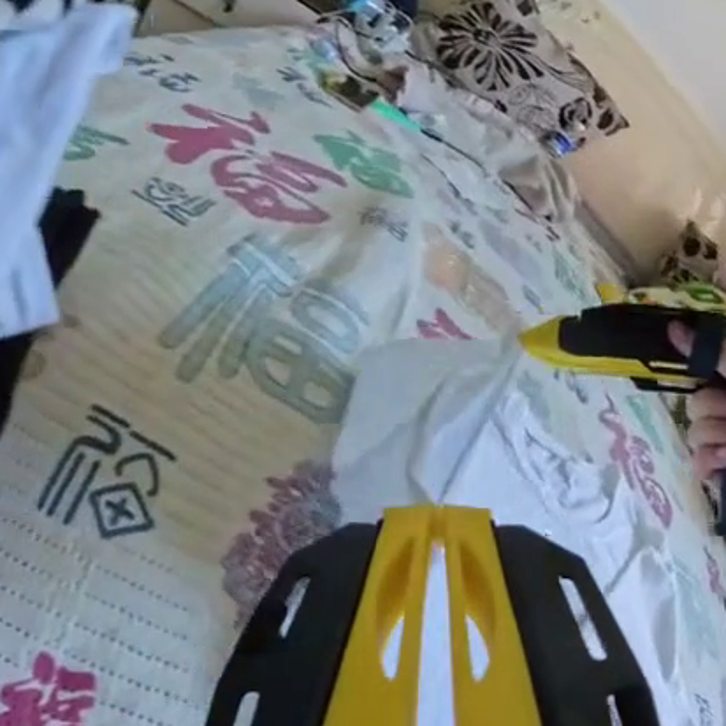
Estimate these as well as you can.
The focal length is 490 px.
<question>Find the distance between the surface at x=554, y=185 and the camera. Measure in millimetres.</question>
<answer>It's about 1118mm away.</answer>
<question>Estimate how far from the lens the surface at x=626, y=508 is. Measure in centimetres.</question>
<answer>Depth: 49.0cm.</answer>
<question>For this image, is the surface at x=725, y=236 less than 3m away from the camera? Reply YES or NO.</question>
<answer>YES</answer>
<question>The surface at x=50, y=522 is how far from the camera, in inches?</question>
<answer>Looks like 7.1in.</answer>
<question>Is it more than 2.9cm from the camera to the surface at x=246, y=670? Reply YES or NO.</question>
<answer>YES</answer>
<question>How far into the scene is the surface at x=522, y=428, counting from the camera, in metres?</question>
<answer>0.452m or so.</answer>
